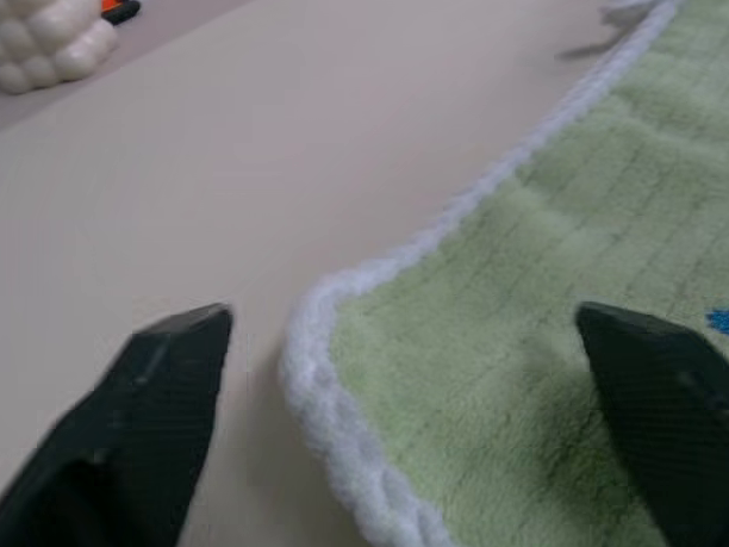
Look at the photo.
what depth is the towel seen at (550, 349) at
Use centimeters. 10.5 cm.
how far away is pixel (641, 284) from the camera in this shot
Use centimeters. 11.4 cm.
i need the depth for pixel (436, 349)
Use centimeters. 10.7 cm.
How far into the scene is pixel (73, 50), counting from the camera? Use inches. 14.9 in.
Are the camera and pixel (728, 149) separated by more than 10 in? No.
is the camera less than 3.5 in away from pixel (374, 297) No.
